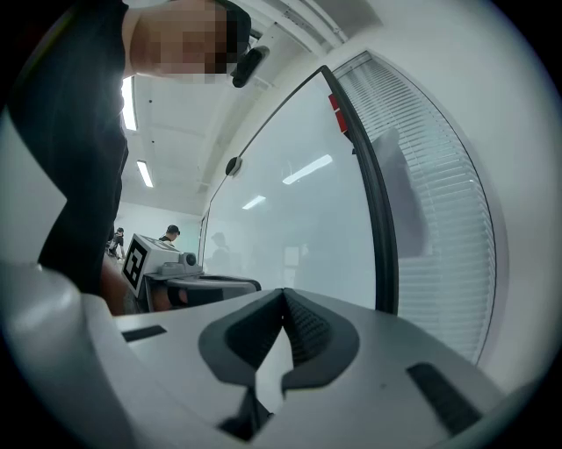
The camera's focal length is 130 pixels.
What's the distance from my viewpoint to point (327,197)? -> 18.2 cm
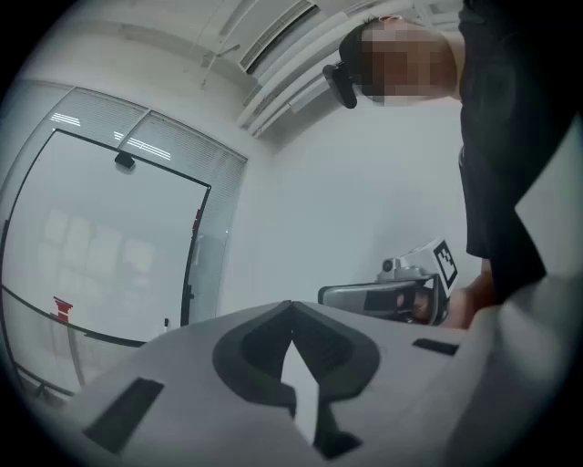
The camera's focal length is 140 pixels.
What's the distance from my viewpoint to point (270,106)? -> 108.5 cm
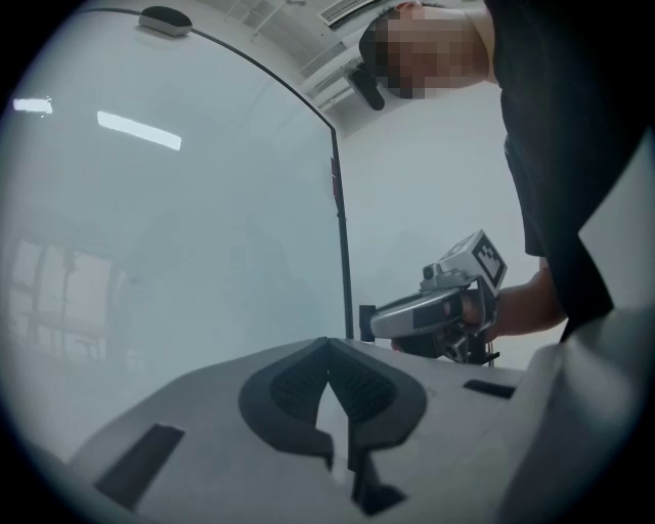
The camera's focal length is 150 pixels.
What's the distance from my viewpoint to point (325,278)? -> 68.0 cm
